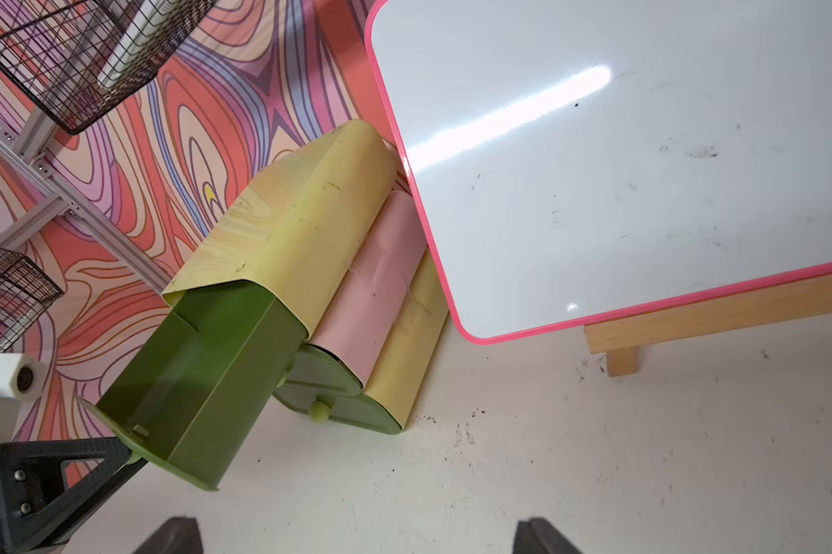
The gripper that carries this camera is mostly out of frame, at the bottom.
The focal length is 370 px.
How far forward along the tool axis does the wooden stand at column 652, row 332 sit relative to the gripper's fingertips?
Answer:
0.176 metres
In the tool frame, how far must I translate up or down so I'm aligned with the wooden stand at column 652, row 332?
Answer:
Down by 0.033 metres
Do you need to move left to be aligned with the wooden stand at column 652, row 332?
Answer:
No
